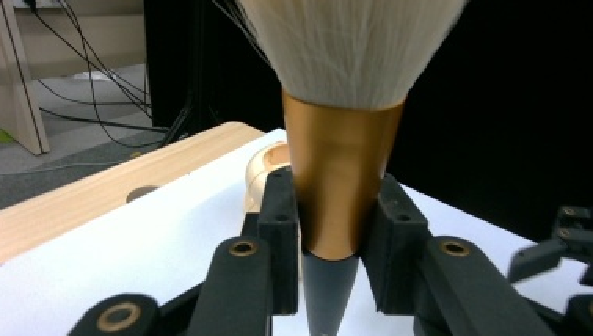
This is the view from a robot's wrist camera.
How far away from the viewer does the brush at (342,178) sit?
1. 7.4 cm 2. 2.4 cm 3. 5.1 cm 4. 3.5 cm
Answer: 1
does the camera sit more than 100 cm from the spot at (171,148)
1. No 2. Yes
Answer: 1
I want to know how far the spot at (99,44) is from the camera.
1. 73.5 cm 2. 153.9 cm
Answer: 2
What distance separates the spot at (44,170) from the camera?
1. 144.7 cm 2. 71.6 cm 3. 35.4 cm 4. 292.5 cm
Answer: 1
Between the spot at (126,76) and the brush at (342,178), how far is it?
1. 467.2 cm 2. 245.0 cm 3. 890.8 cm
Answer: 2
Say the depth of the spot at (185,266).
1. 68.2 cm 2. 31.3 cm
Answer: 2
